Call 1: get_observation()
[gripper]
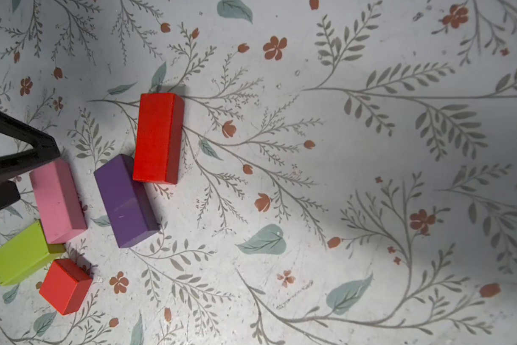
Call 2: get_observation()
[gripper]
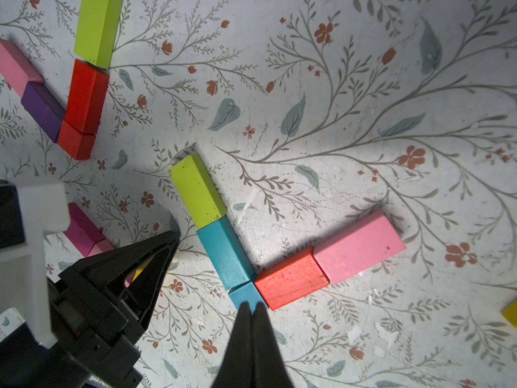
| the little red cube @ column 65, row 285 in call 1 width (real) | 3.4cm |
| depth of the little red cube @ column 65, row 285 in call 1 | 22.2cm |
